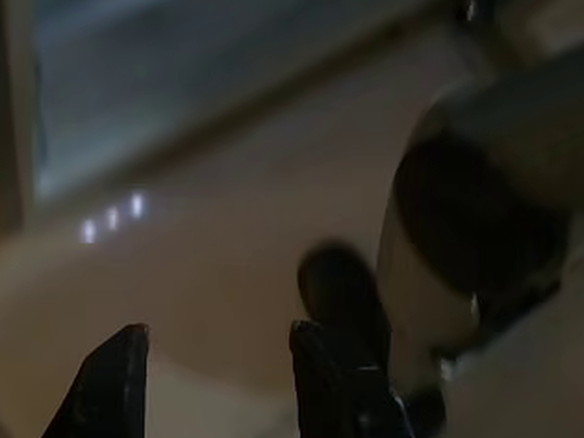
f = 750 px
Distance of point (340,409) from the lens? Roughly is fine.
Estimated at 3 in.
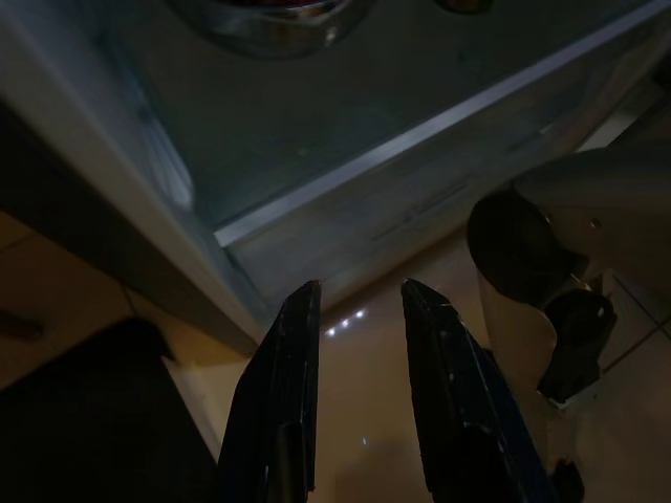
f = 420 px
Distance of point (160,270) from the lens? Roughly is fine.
Estimated at 9 in.
